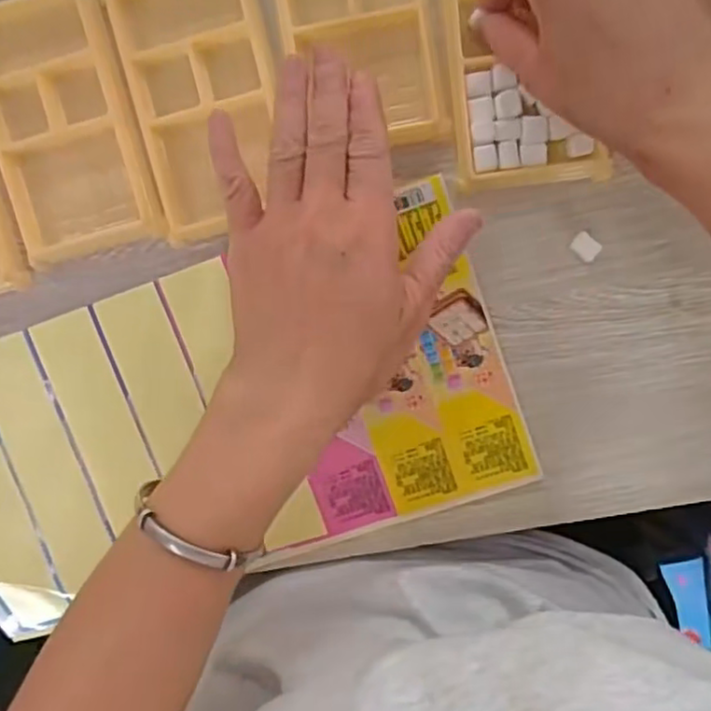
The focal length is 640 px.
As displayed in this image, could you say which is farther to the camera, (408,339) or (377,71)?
(377,71)

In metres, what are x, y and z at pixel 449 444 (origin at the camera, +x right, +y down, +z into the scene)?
(0.052, 0.049, 0.360)

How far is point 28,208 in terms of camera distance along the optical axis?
0.349 m

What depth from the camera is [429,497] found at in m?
0.367

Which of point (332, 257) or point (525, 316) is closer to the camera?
point (332, 257)

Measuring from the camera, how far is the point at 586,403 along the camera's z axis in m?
0.356

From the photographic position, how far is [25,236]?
0.349 m

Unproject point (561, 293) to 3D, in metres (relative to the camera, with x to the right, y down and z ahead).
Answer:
(0.110, -0.033, 0.345)

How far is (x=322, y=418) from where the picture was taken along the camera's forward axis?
0.868 feet

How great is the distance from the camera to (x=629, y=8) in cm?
23.6

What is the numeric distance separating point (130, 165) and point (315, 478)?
19.8 centimetres

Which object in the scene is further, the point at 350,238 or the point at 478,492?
the point at 478,492

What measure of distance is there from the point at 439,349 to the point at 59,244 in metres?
0.218

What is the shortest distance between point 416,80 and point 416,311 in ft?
0.432

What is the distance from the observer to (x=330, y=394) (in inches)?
10.40

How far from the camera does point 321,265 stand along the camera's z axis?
0.262 metres

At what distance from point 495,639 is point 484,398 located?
0.136 metres

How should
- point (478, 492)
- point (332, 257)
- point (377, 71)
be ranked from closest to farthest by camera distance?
1. point (332, 257)
2. point (377, 71)
3. point (478, 492)

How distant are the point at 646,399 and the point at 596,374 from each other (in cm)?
3.0

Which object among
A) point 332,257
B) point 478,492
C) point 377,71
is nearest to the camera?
point 332,257

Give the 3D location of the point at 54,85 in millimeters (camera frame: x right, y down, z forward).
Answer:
(-161, -145, 338)

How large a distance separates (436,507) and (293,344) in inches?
6.08

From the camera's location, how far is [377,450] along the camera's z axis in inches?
14.23
